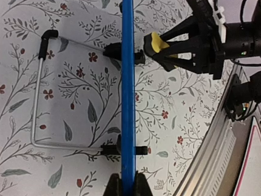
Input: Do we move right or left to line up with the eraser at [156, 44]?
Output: right
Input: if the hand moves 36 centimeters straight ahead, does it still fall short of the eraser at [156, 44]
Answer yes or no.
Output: no
